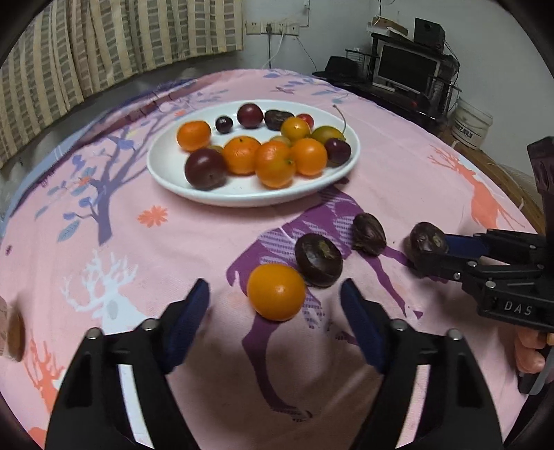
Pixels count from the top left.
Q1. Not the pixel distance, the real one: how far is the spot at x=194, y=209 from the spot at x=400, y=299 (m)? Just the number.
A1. 0.196

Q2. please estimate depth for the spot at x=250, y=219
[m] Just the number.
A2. 0.184

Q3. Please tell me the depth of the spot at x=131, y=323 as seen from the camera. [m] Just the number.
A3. 0.121

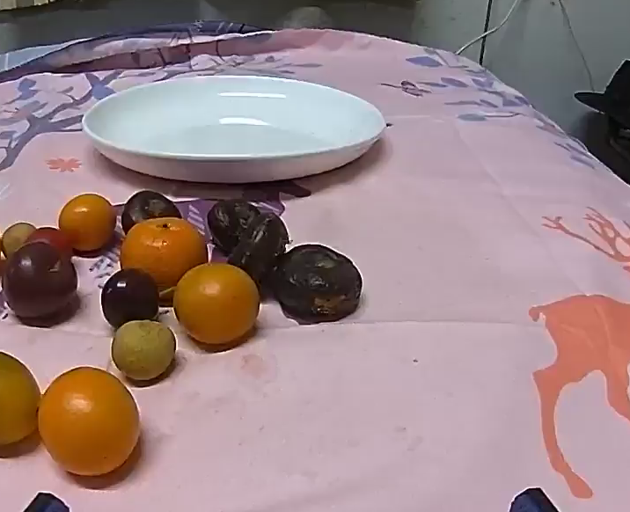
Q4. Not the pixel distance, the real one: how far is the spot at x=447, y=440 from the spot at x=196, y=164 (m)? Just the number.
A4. 0.242

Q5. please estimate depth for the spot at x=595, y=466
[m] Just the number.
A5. 0.189

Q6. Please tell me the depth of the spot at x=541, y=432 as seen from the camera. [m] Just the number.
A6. 0.203

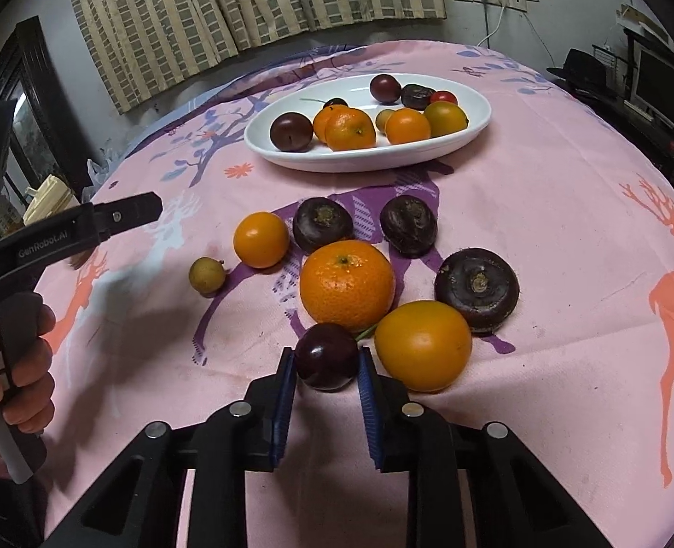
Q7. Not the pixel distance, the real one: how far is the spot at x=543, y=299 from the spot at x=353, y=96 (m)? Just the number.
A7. 0.337

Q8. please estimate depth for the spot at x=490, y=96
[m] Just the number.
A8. 0.288

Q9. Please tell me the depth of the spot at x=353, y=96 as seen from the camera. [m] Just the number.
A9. 0.329

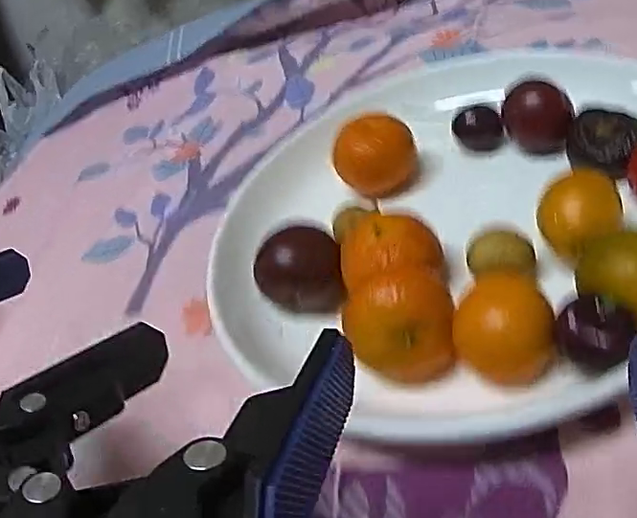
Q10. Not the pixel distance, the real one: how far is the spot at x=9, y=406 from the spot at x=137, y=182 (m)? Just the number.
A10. 0.365

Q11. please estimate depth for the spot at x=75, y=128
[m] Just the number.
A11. 0.621

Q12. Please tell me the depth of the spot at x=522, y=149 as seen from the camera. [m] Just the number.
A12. 0.304

